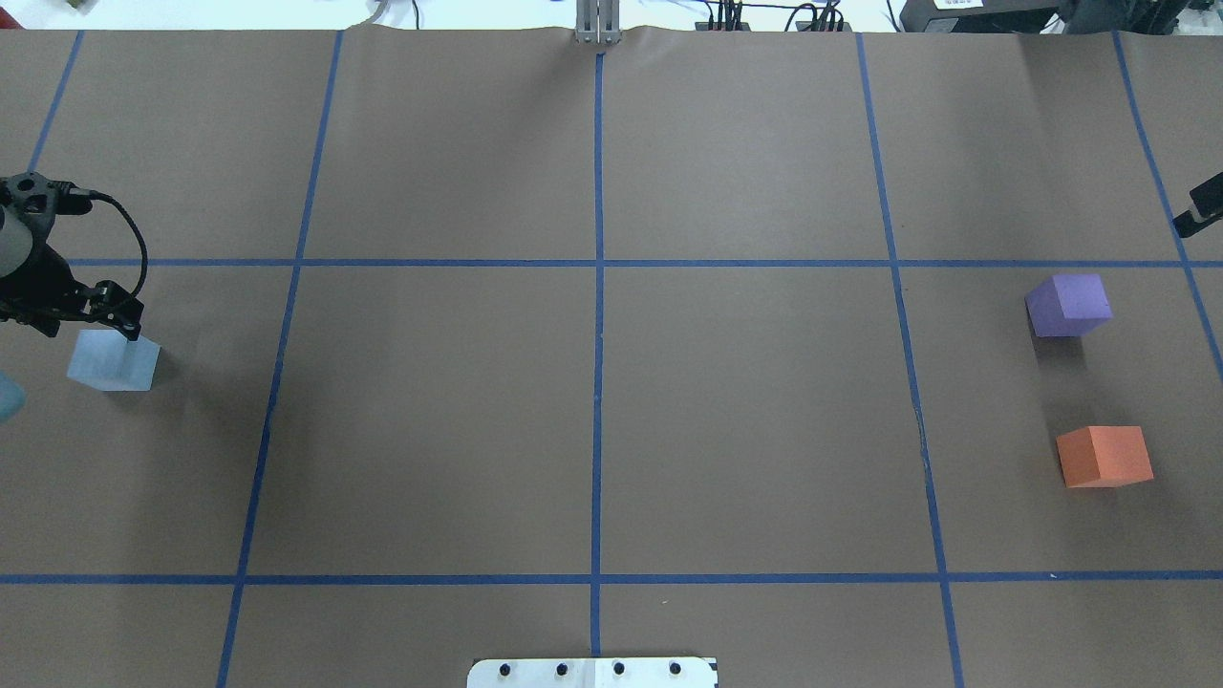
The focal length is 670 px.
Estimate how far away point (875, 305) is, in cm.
88.5
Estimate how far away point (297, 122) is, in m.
0.977
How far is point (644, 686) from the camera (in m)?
0.704
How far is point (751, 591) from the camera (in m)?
0.755
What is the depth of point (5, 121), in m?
0.964
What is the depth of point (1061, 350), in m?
0.862
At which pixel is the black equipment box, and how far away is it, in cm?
(1135, 16), 114.9 cm
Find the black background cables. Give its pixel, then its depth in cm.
(730, 11), 113.1 cm
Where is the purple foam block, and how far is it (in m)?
(1067, 305), 0.818 m
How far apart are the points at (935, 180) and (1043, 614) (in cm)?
57.4
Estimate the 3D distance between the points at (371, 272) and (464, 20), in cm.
57.5
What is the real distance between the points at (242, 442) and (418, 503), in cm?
23.0
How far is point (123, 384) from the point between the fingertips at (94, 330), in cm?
7.1
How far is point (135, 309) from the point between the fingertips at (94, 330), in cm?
8.9
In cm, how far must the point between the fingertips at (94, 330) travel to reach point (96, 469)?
16.5
